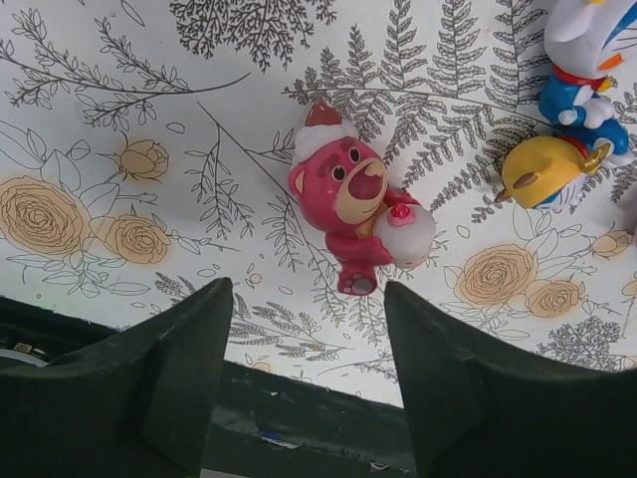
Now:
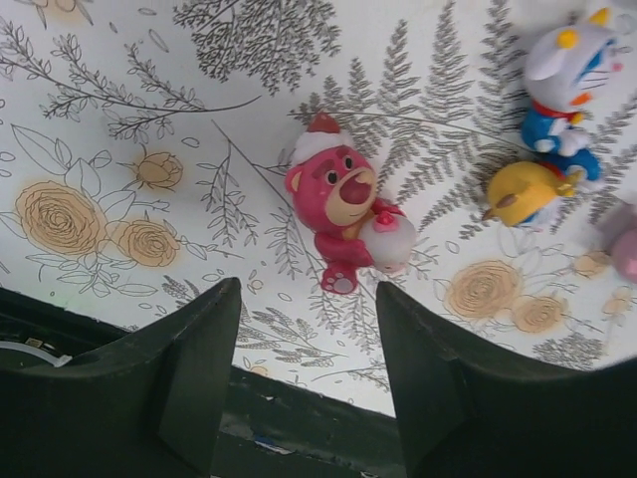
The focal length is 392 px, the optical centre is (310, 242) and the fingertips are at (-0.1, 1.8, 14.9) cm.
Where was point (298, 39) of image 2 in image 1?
[288, 6]
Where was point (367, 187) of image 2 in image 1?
[378, 180]
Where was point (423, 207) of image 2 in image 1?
[432, 190]
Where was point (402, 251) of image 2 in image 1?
[422, 244]
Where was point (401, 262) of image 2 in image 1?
[422, 256]
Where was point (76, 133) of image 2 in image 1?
[48, 122]
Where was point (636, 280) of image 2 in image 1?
out of view
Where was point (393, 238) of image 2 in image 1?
[412, 231]
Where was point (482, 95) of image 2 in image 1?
[495, 63]
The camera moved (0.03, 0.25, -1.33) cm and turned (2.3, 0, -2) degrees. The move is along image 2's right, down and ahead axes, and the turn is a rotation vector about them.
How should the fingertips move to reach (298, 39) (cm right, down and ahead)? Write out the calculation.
Match in image 1: (288, 6)
Lens distortion: small
Without the rotation = (288, 6) rotated by (-2.3, 0, 2) degrees = (296, 26)
Parallax in y = 26 - 39 = -13 px
Pixels from centre = 26 - 242 = -216 px
Depth = (focal length * move down - pixels from centre * move ahead) / parallax = (392 * 0.25 - (-216) * (-1.33)) / (-13) = (98 - 287.28) / (-13) = -189.28 / (-13) = 14.6 cm
Right of the camera = (x - centre x) * depth / focal length = (298 - 310) * 14.6 / 392 = -0.4 cm
Down from the camera = (y - centre y) * depth / focal length = (39 - 242) * 14.6 / 392 = -7.6 cm
From the fingertips = (right, down, depth) - fingertips = (-0.4, -7.6, 14.6) - (-0.1, 1.8, 14.9) = (-0.3, -9.4, -0.3) cm
Between the fingers? no
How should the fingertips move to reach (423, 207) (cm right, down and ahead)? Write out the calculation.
Match in image 1: (432, 190)
Lens distortion: small
Without the rotation = (432, 190) rotated by (-2.3, 0, 2) degrees = (433, 210)
Parallax in x = 433 - 423 = 10 px
Pixels from centre = 433 - 310 = 123 px
Depth = (focal length * move right - pixels from centre * move ahead) / parallax = (392 * 0.03 - 123 * (-1.33)) / 10 = (11.76 - (-163.59)) / 10 = 175.35 / 10 = 17.5 cm
Right of the camera = (x - centre x) * depth / focal length = (423 - 310) * 17.5 / 392 = 5.0 cm
Down from the camera = (y - centre y) * depth / focal length = (207 - 242) * 17.5 / 392 = -1.6 cm
From the fingertips = (right, down, depth) - fingertips = (5.0, -1.6, 17.5) - (-0.1, 1.8, 14.9) = (5.1, -3.4, 2.6) cm
Between the fingers? no
